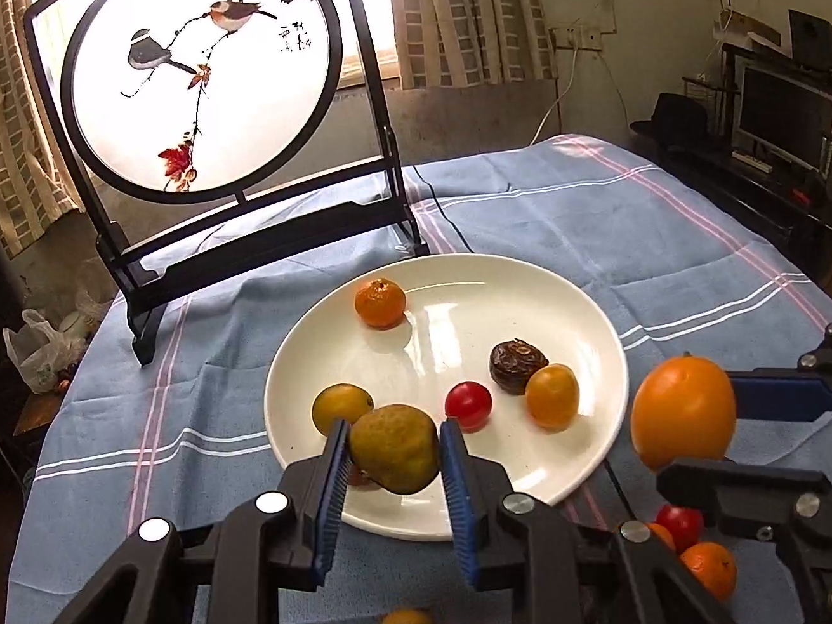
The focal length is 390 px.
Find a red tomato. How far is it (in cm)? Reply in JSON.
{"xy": [468, 402], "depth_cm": 23.5}
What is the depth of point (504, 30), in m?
0.720
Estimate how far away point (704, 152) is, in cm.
78.5
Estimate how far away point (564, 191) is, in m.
0.492
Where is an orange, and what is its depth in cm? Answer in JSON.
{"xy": [683, 410], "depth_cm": 8.6}
